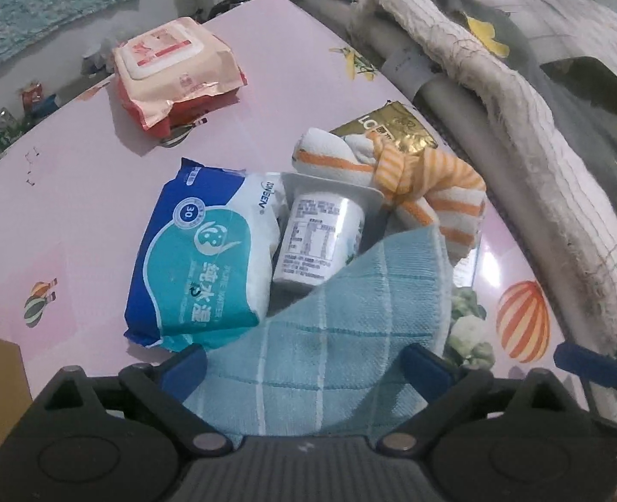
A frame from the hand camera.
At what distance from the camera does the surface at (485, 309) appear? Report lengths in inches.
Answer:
~8.1in
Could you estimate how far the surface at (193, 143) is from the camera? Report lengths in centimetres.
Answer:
~26.2cm
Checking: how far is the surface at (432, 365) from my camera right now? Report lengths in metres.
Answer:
~0.102m
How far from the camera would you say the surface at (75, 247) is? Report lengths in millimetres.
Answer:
~228mm
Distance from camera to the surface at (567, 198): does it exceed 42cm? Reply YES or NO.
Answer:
NO
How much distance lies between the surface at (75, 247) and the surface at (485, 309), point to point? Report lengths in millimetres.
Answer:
~338mm
